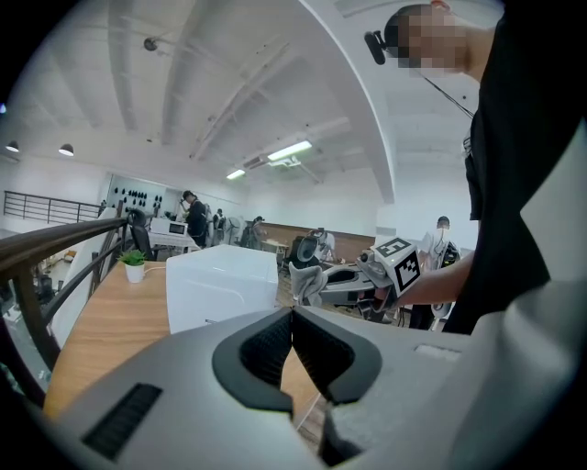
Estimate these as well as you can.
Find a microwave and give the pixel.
(220, 285)

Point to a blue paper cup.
I can't find the blue paper cup in this picture.

